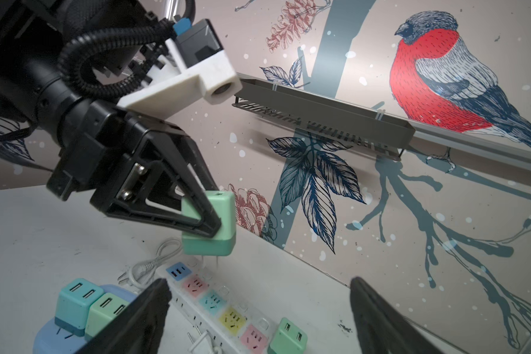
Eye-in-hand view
[INFO] the teal plug at x=198, y=245 forward distance from tips along the gripper's axis: 5.7 cm
[INFO] distance from fingertips to the power strip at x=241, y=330: 27.2 cm
[INFO] the teal plug at x=198, y=245 left/right from fingers: left: 4.7 cm
